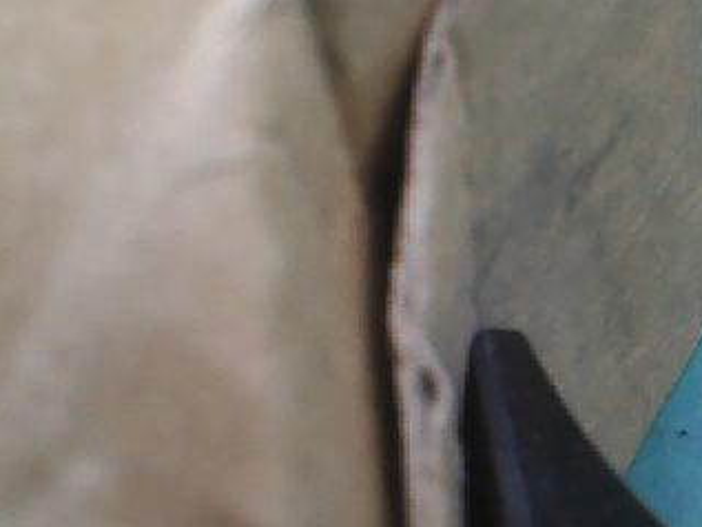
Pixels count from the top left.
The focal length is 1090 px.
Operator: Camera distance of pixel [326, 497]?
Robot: Roughly 75 millimeters from the viewpoint.
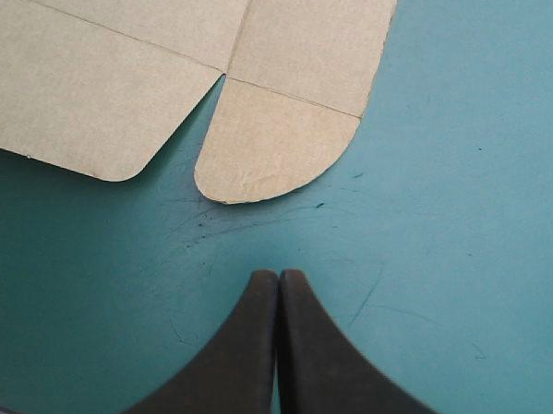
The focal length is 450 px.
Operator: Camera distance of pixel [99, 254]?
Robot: Roughly 207 millimeters from the viewpoint.
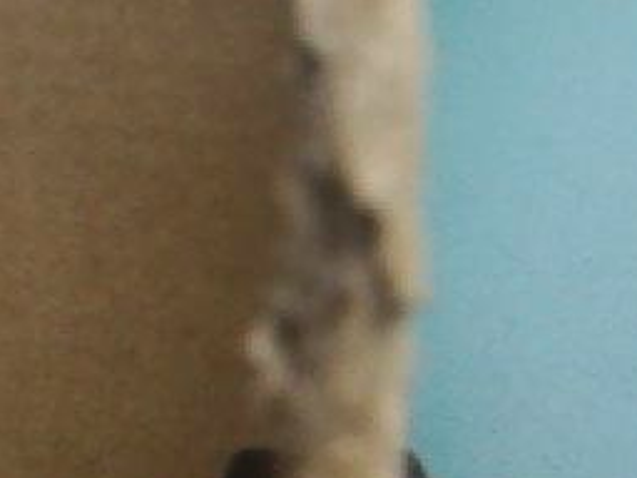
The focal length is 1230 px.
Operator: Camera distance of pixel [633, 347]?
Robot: Roughly 361 millimeters from the viewpoint.
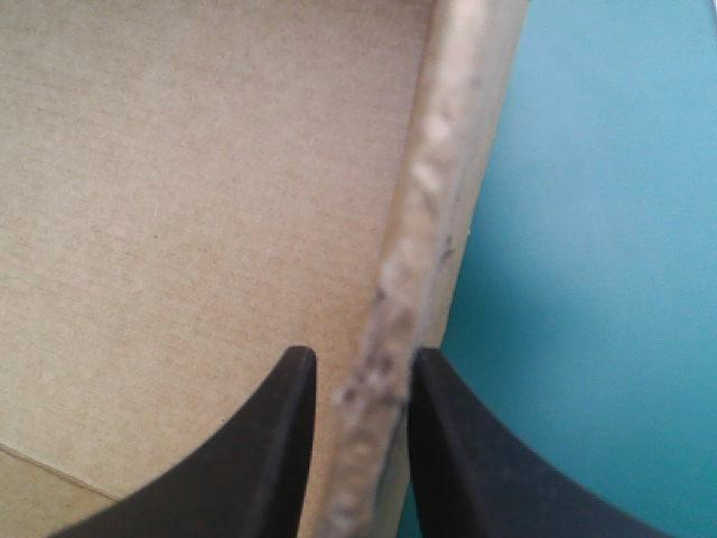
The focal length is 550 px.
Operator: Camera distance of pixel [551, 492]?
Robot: Roughly 70 millimeters from the viewpoint.
